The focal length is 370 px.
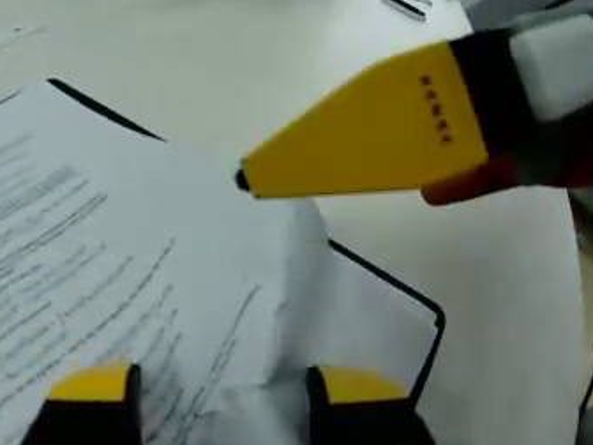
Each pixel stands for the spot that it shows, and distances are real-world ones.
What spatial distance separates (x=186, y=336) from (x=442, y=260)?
0.491 ft

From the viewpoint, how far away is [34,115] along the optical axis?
19.0 centimetres

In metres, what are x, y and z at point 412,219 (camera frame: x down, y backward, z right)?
(-0.001, -0.224, 0.072)

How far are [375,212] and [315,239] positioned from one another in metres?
0.057

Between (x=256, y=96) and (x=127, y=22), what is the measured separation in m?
0.205

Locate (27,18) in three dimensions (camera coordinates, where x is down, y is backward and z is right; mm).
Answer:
(-252, -315, -319)

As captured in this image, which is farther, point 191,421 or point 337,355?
point 337,355

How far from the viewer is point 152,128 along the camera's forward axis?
0.724 feet

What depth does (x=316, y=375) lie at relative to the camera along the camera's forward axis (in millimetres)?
110

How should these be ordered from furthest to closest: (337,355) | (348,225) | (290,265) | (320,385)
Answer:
(348,225) → (290,265) → (337,355) → (320,385)

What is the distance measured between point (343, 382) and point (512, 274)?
17.4 centimetres

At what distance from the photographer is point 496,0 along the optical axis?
0.121m

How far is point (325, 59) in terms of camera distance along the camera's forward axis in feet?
1.198

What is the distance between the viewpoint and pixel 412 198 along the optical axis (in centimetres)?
23.8

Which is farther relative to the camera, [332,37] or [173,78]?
[332,37]

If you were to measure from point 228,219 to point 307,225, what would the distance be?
0.039 meters

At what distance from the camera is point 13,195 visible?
14.7cm

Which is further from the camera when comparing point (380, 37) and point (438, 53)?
point (380, 37)

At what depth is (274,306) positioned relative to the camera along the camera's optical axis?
0.486 feet

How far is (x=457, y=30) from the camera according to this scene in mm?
733

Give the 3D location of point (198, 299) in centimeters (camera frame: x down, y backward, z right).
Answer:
(3.1, -14.2, -3.8)

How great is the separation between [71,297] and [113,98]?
168mm

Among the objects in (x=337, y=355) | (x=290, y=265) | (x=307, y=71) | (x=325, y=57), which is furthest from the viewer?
(x=325, y=57)
